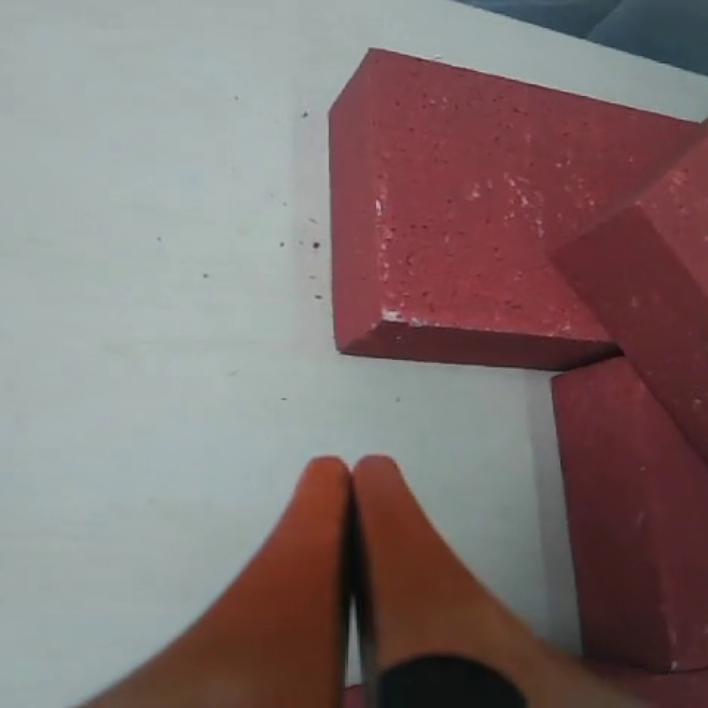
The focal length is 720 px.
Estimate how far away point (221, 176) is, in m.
0.305
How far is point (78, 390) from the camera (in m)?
0.257
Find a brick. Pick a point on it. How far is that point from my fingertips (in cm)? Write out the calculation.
Where the fingertips would meet: at (353, 514), depth: about 12.0 cm
Brick: at (468, 173), depth: about 29.2 cm
Ahead = object depth - fingertip depth = 29.2 - 12.0 = 17.2 cm
Right of the fingertips: about 4.9 cm
Down from the fingertips: about -9.1 cm
Straight-line distance = sqrt(ahead^2 + right^2 + down^2) = sqrt(17.2^2 + 4.9^2 + (-9.1)^2) = 20.1 cm
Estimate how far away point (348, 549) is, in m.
0.096
